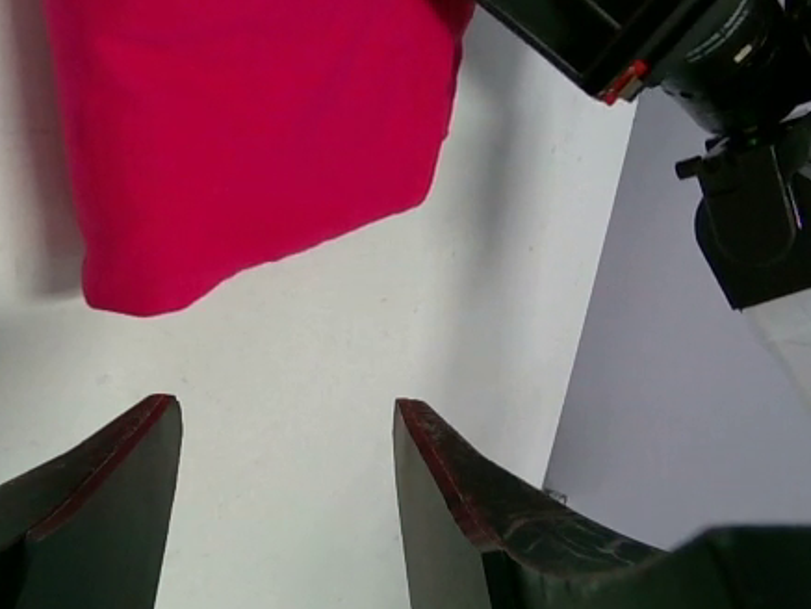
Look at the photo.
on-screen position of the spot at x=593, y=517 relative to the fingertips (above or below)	below
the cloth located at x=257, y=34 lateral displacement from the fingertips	left: 1 cm
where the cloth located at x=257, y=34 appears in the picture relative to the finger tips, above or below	above
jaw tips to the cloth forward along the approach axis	12 cm
